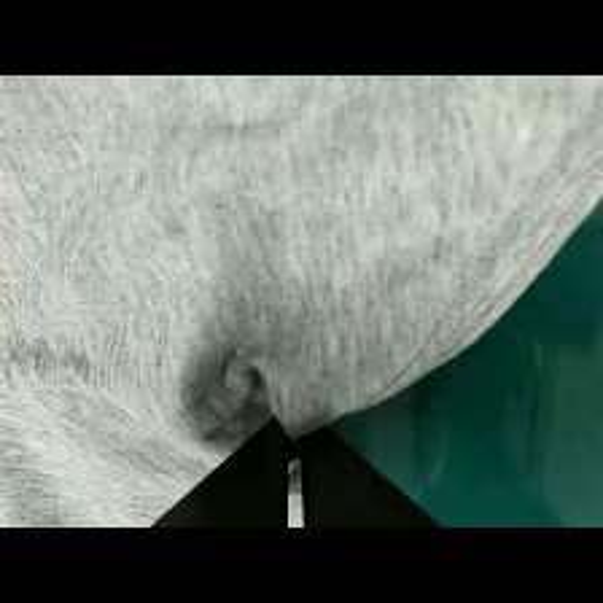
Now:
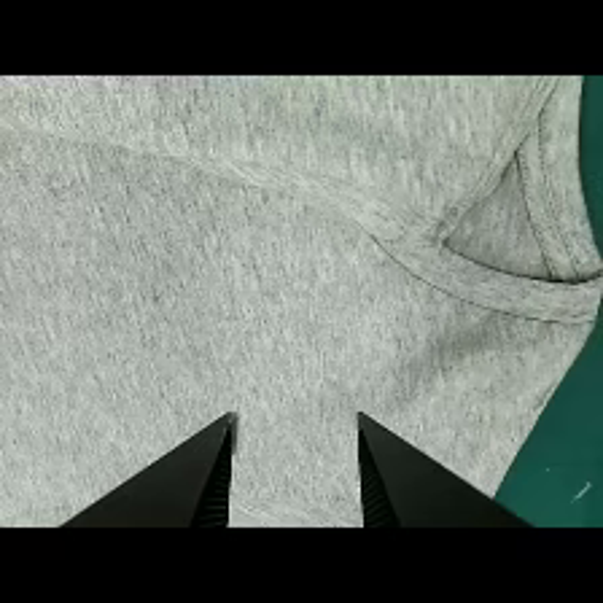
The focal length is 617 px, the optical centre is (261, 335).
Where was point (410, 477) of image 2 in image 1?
on the gripper
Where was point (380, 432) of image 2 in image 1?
on the gripper
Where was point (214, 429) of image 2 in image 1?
on the gripper
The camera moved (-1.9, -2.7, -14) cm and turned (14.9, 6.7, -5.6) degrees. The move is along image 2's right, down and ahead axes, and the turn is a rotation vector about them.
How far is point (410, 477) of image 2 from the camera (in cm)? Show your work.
Same point in image 1: it moves with the camera, so can't triangulate
Depth ≈ 12.4 cm
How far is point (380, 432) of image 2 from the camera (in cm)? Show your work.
Same point in image 1: it moves with the camera, so can't triangulate
Depth ≈ 15.1 cm
